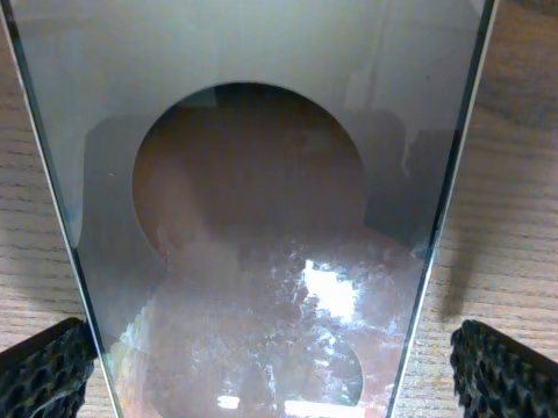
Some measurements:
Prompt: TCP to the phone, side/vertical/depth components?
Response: 4 mm left; 55 mm up; 2 mm forward

